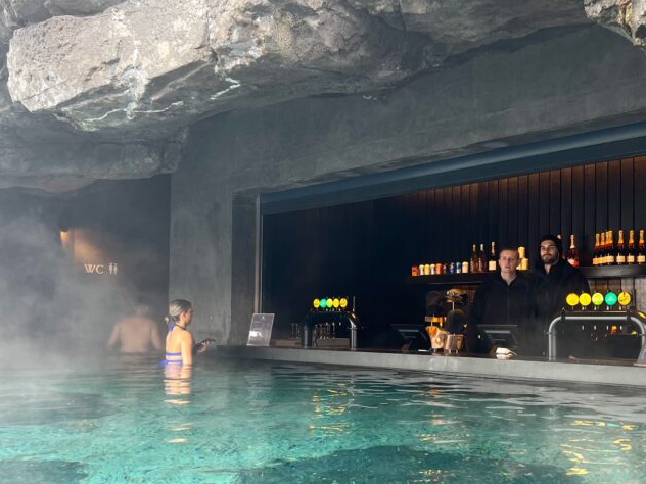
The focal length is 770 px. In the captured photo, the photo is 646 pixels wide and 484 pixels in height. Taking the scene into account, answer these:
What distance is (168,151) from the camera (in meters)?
8.60

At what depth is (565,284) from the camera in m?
6.99

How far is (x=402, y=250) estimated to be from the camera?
34.7ft

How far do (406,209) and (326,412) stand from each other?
6.30 meters

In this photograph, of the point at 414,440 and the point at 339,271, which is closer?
the point at 414,440

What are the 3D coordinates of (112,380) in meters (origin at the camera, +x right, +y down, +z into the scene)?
(-1.85, 1.23, 6.91)

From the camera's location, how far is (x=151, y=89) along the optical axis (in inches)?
228

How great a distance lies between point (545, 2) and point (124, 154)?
5468 millimetres

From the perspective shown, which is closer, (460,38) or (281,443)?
(281,443)

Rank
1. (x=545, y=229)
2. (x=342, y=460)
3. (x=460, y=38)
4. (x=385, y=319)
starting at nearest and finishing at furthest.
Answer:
(x=342, y=460)
(x=460, y=38)
(x=545, y=229)
(x=385, y=319)

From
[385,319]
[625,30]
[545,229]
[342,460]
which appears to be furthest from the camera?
[385,319]

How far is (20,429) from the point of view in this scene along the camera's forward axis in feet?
13.3

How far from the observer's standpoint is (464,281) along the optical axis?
30.0 feet

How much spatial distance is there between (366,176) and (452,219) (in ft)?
5.20

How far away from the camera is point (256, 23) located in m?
5.04

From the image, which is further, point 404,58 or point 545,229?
point 545,229

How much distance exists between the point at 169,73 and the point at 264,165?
164 inches

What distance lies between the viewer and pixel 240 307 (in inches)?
400

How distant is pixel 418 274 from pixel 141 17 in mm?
5401

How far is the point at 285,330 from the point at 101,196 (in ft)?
11.3

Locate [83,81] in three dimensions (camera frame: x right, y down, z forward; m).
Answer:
(-1.76, -1.18, 5.91)

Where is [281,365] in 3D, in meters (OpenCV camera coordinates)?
(-0.46, 1.39, 8.66)

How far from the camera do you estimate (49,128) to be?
747 centimetres
